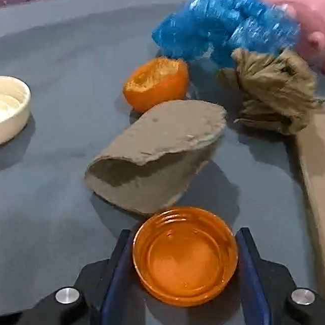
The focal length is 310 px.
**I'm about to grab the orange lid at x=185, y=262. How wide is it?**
approximately 1.6 in

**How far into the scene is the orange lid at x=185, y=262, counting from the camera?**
approximately 4.6 in

